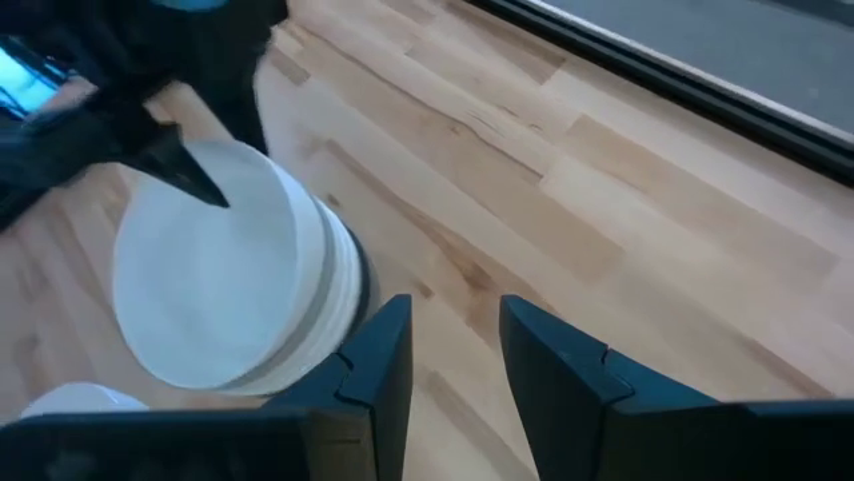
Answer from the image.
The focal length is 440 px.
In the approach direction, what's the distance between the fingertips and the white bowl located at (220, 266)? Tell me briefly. Close to 19.4 centimetres.
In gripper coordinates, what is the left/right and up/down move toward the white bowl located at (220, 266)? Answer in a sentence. Move the gripper 16.1 centimetres to the left and 7.6 centimetres down.
